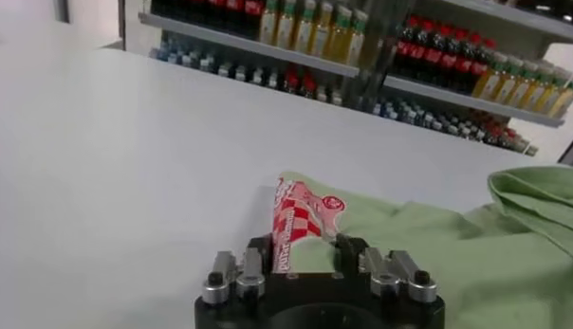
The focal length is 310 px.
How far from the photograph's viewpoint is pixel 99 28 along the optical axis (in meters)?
1.881

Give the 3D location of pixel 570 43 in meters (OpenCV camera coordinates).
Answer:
(1.312, -0.559, 1.430)

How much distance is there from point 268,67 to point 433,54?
2.385ft

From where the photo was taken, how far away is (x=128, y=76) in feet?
1.438

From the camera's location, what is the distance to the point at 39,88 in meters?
0.348

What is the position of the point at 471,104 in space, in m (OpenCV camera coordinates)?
(0.806, -0.259, 1.347)

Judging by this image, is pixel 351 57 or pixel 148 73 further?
pixel 351 57

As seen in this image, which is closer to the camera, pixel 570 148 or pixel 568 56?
pixel 570 148

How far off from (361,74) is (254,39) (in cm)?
45.3

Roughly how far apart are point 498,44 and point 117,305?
1929 millimetres

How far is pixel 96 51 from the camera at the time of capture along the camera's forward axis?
49.0cm

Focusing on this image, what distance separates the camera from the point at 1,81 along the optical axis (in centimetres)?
34.2

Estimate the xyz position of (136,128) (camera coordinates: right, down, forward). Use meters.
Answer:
(-0.156, -0.037, 0.327)

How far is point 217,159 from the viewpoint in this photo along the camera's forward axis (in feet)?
1.030

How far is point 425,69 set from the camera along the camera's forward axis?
1.318 meters

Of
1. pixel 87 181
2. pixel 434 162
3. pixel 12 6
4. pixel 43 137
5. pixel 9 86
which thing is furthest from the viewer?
pixel 12 6

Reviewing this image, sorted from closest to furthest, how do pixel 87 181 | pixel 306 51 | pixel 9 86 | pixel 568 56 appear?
pixel 87 181
pixel 9 86
pixel 306 51
pixel 568 56

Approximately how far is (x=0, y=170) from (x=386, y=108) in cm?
140.9

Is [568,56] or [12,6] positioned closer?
[568,56]

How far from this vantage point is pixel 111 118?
331 mm

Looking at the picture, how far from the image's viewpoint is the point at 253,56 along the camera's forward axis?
1520 millimetres

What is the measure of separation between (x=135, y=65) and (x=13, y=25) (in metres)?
0.213

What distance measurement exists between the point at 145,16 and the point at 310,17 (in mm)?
633
